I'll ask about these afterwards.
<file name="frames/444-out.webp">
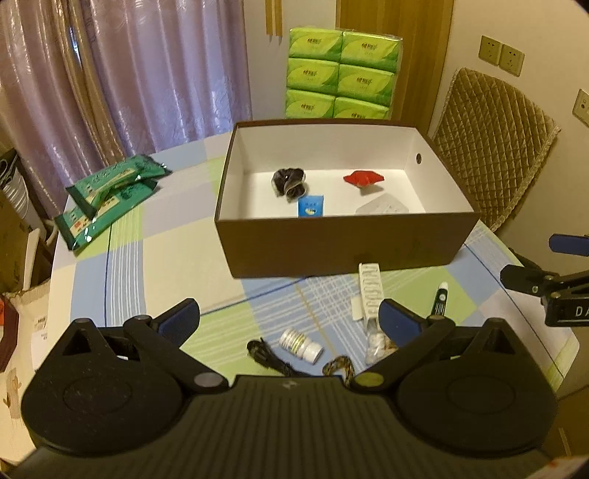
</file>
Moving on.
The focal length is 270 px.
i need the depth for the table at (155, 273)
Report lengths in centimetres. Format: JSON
{"result_cm": 37.5}
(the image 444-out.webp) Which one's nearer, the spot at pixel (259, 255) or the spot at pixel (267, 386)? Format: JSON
{"result": "spot at pixel (267, 386)"}
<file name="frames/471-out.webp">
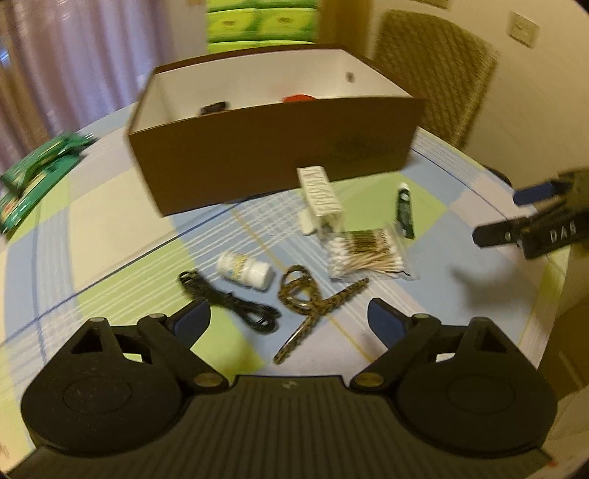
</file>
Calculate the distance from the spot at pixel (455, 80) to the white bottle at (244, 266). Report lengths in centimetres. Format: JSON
{"result_cm": 82.4}
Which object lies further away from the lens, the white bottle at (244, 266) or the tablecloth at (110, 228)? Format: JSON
{"result": "tablecloth"}
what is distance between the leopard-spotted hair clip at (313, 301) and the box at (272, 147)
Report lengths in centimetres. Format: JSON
{"result_cm": 15.8}
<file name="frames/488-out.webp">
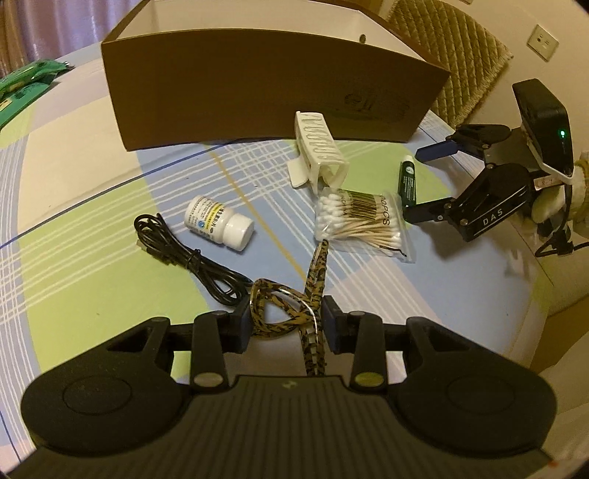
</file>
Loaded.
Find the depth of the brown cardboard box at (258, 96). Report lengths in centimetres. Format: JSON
{"result_cm": 21.7}
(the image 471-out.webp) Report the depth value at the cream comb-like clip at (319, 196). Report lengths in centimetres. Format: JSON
{"result_cm": 26.3}
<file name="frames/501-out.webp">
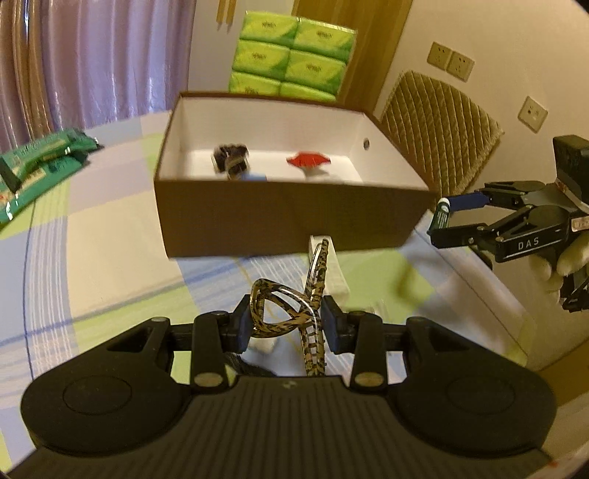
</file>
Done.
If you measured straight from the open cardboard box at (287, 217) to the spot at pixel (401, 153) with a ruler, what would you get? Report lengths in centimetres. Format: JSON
{"result_cm": 22.4}
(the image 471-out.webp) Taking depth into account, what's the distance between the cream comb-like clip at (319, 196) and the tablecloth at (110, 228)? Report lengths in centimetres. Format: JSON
{"result_cm": 25.6}
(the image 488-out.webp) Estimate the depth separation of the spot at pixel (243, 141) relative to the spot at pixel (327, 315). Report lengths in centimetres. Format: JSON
{"result_cm": 13.7}
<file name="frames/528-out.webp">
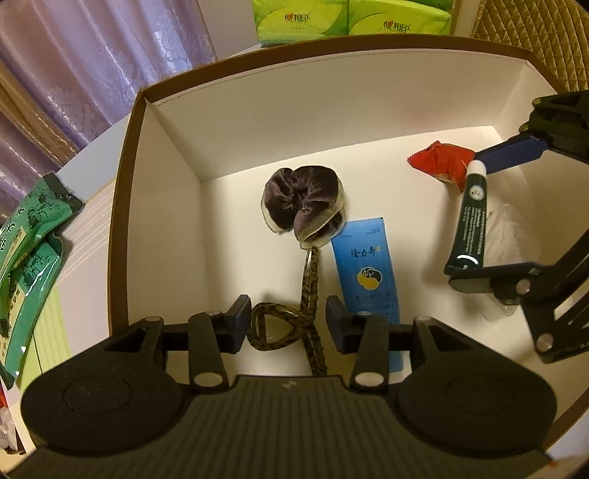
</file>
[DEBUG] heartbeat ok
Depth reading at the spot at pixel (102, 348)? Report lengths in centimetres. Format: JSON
{"result_cm": 6.4}
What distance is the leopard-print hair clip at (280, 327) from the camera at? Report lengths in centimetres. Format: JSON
{"result_cm": 18.3}
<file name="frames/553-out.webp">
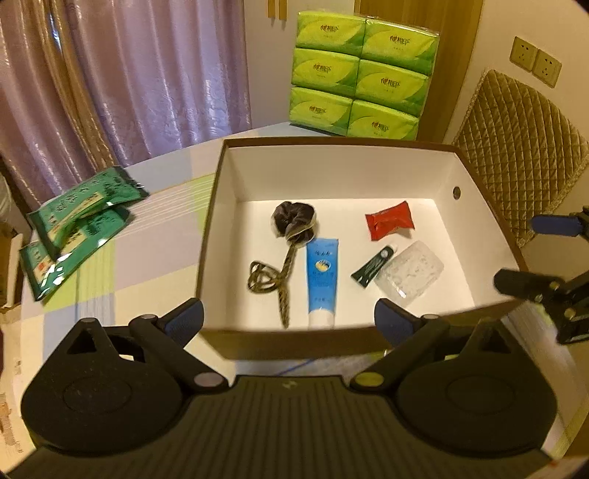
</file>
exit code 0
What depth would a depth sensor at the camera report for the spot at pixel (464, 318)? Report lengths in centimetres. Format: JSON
{"result_cm": 20.4}
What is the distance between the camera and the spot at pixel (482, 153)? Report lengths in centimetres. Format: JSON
{"result_cm": 67.5}
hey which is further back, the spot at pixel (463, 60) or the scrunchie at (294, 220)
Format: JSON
{"result": "spot at pixel (463, 60)"}
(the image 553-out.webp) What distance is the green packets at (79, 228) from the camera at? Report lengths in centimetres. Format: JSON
{"result_cm": 34.4}
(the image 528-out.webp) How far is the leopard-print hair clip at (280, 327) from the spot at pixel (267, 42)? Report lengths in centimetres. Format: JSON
{"result_cm": 36.6}
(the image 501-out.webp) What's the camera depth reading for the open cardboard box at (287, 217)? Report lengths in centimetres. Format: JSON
{"result_cm": 28.9}
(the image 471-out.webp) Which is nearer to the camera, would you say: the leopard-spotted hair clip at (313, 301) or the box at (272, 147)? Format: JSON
{"result": "leopard-spotted hair clip"}
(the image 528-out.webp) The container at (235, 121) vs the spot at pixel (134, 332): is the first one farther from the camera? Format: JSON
{"result": true}
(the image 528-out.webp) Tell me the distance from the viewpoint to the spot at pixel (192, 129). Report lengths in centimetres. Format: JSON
{"result_cm": 18.4}
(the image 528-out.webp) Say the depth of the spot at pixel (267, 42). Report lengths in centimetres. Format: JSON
{"result_cm": 32.1}
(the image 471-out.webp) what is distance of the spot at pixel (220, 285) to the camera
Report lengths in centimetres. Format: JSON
{"result_cm": 25.1}
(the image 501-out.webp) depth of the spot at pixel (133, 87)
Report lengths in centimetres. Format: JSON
{"result_cm": 105.3}
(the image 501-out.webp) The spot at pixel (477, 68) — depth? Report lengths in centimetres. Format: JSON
{"result_cm": 60.6}
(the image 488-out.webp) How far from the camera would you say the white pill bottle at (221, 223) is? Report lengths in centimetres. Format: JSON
{"result_cm": 18.1}
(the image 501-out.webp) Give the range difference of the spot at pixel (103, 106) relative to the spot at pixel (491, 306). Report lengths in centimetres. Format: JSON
{"result_cm": 67.9}
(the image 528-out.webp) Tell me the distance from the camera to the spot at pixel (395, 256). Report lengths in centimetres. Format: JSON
{"result_cm": 19.8}
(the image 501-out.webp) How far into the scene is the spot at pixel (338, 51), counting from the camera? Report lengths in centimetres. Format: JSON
{"result_cm": 49.4}
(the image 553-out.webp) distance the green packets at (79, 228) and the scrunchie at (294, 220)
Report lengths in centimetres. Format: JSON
{"result_cm": 34.3}
